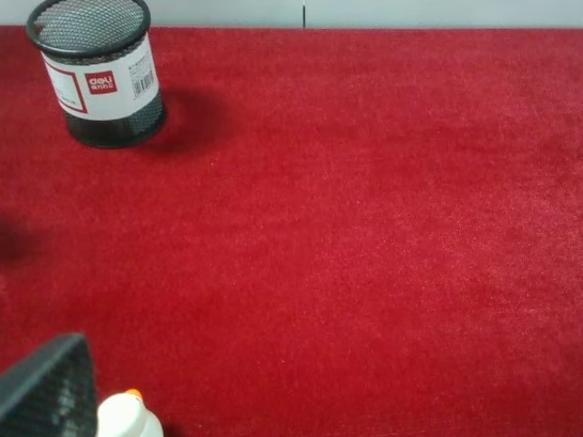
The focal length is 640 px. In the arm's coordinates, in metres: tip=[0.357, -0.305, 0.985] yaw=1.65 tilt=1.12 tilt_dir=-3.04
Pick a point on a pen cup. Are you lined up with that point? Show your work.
Pen cup: pixel (95, 68)
Spot straight below the gripper: below the image
Offset right in the image ≈ -0.179 m
Offset up in the image ≈ 0.345 m
Image right, in the arm's axes = (cos(yaw), sin(yaw)) = (cos(1.65), sin(1.65)) = (-0.079, 0.997)
Image up, in the arm's axes = (-sin(yaw), cos(yaw)) = (-0.997, -0.079)
Move = offset right * image right + offset up * image up = -0.179 * (-0.079, 0.997) + 0.345 * (-0.997, -0.079) = (-0.330, -0.206) m
Target = tip + move = (0.357, -0.305) + (-0.330, -0.206) = (0.027, -0.511) m
Length of the move = sqrt((-0.330)^2 + (-0.206)^2) = 0.389 m
Lined up (within 0.02 m)? 0.389 >= 0.02, so no
